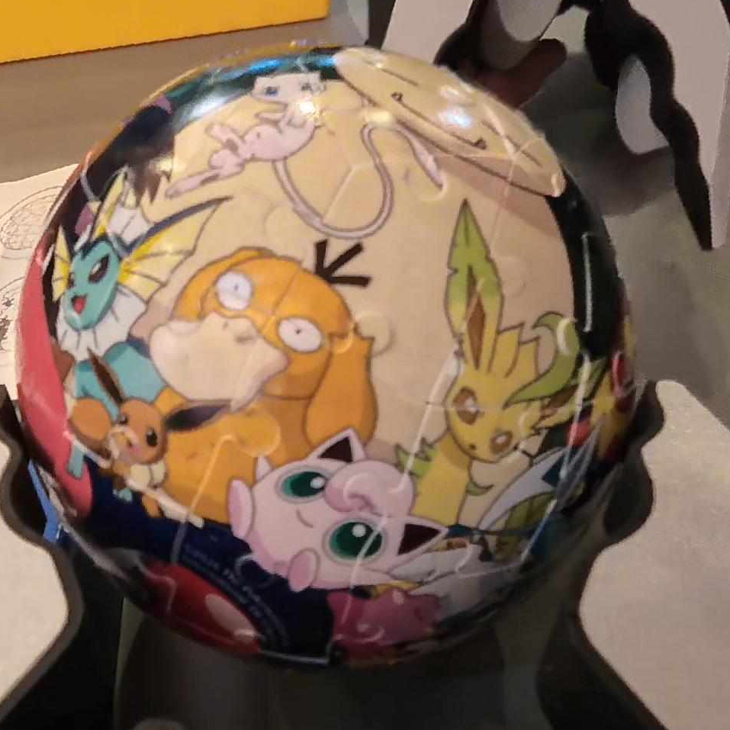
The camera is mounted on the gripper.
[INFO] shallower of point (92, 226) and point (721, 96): point (92, 226)
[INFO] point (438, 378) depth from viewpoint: 0.085 m
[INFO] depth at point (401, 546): 0.087 m
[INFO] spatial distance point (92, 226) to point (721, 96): 0.201 m
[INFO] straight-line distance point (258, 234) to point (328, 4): 0.394 m
